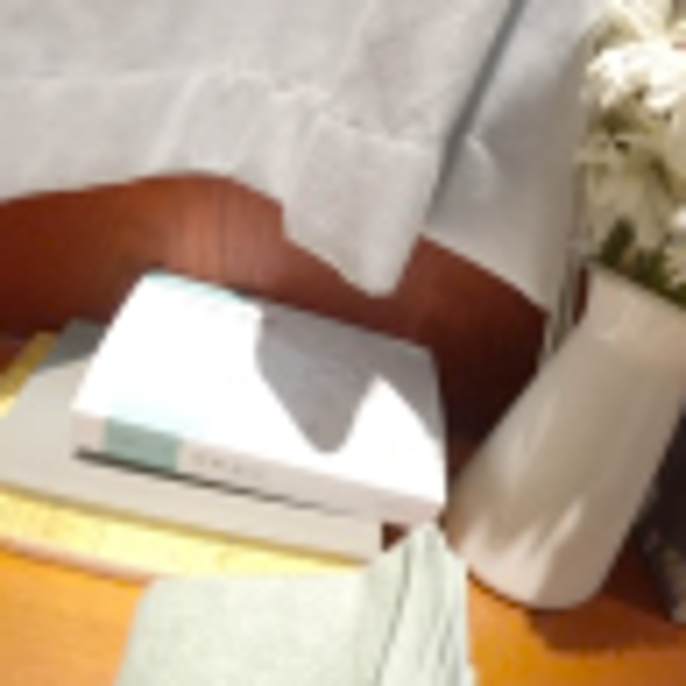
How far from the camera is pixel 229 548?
331 mm

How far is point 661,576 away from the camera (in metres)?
0.413

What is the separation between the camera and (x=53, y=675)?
0.248 metres

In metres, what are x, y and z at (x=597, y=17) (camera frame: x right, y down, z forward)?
(0.100, -0.143, 0.218)

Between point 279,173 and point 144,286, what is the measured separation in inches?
5.08

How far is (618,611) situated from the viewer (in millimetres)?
381

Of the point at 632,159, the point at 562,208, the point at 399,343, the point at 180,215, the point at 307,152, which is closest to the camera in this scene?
the point at 632,159

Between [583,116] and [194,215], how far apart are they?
0.921 ft

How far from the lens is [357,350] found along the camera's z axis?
0.439 m

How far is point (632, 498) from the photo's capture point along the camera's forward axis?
348mm

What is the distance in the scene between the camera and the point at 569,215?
27.8 cm

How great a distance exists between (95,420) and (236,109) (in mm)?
211

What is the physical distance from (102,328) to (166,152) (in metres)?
0.161

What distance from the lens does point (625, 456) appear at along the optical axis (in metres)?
0.332

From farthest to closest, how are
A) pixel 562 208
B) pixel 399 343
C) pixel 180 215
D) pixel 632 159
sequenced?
pixel 399 343 → pixel 180 215 → pixel 562 208 → pixel 632 159

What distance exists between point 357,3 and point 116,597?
1.172 ft

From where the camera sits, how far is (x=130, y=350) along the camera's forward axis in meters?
0.369

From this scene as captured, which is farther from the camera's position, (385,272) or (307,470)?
(307,470)

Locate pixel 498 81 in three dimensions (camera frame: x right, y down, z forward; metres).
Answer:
(0.072, -0.132, 0.279)

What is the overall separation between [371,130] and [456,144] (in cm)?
6.3

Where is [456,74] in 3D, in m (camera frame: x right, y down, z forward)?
(0.043, -0.113, 0.235)

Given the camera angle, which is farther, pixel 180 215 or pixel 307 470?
pixel 180 215

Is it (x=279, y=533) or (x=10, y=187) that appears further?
(x=279, y=533)
